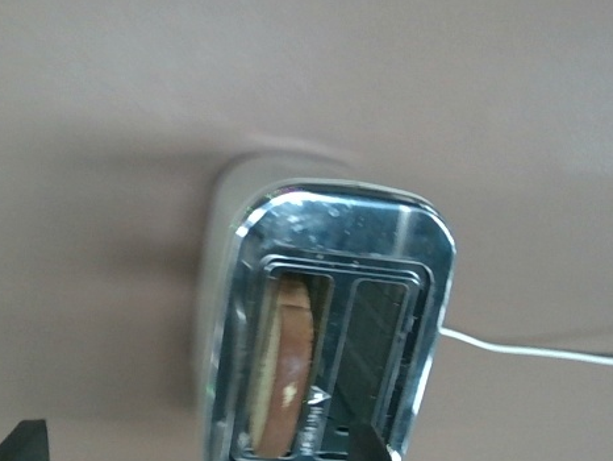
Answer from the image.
claw tip to the bread at pixel x=290, y=364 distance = 16 centimetres
